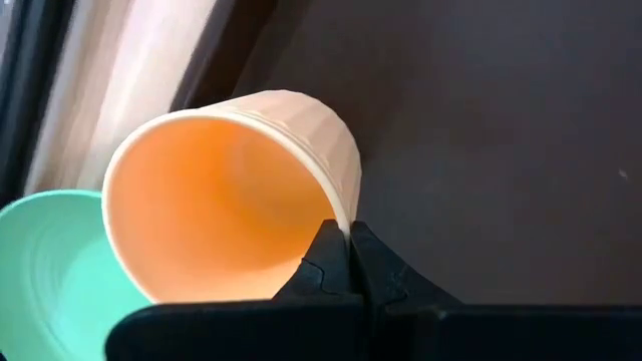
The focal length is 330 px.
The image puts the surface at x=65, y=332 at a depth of 27.9 centimetres.
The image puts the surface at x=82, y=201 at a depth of 21.0 centimetres.
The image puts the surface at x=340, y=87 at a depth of 17.5 centimetres.
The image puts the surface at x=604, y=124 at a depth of 15.5 centimetres.
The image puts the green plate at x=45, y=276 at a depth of 26.0 centimetres.
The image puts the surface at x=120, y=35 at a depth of 19.2 centimetres.
